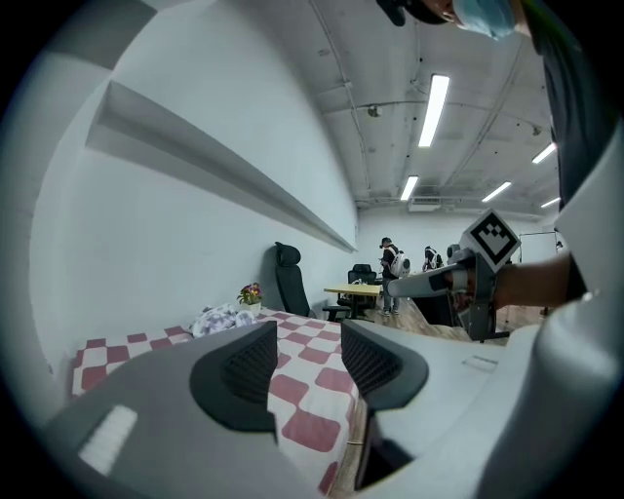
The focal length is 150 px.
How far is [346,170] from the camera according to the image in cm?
320.3

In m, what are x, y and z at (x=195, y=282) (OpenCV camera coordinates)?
(-0.498, 0.142, 0.531)

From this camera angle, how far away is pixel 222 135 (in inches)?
18.26

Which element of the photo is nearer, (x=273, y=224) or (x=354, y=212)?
(x=273, y=224)

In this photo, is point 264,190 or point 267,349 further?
point 264,190

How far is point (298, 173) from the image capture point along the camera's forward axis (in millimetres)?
1088

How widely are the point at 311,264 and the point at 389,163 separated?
3112 mm

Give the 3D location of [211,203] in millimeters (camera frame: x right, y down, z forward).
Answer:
(-477, -221, 608)

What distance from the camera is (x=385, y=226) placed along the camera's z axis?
448.9 centimetres

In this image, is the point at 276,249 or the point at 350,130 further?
the point at 350,130

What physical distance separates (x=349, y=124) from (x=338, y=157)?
673 millimetres

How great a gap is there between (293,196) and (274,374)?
1.003 m

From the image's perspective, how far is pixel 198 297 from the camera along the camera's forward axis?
0.535m

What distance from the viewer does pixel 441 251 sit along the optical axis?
3.669 metres

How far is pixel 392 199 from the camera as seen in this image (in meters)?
4.155

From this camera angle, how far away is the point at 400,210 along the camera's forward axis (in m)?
4.410

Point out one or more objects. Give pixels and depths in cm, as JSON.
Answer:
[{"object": "towel", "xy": [221, 318], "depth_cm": 40.8}]

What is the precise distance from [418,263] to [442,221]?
167.5cm
